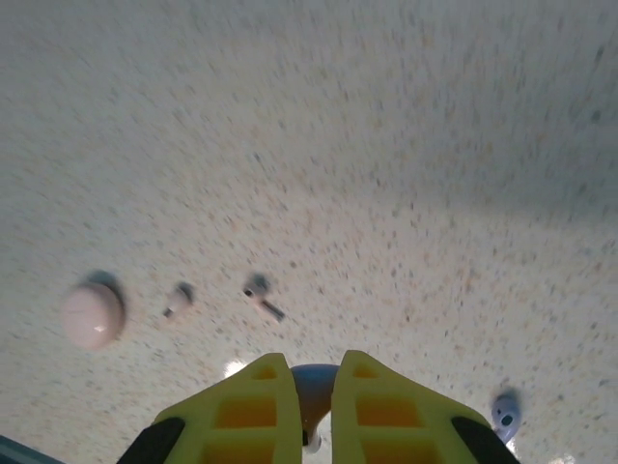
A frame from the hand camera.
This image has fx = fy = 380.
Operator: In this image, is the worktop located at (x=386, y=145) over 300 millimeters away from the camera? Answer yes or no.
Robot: No
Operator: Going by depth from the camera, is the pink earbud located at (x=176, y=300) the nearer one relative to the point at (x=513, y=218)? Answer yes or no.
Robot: No
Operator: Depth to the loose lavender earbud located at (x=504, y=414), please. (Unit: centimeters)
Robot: 19.2 centimeters
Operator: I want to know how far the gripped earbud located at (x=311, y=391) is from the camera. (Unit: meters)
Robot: 0.083 meters
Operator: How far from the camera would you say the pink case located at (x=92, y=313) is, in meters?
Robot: 0.275 meters
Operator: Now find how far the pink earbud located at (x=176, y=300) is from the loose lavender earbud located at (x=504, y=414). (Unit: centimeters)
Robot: 20.9 centimeters
